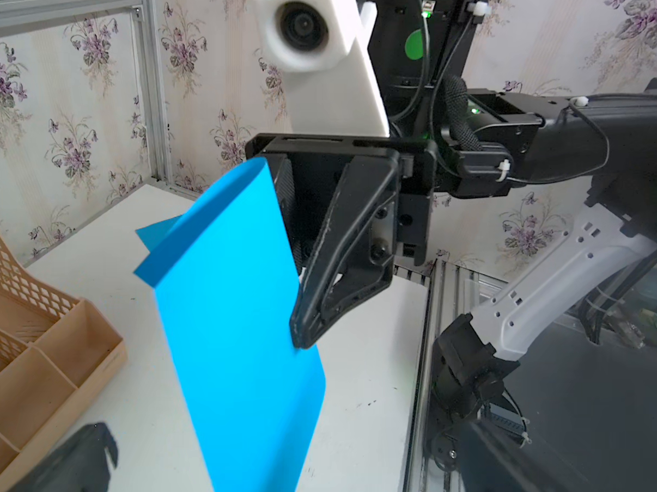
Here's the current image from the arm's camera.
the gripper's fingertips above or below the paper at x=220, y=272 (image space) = below
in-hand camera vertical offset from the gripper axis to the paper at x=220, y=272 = up 3.8 centimeters
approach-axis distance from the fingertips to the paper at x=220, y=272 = 1.5 centimeters
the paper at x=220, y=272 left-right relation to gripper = left
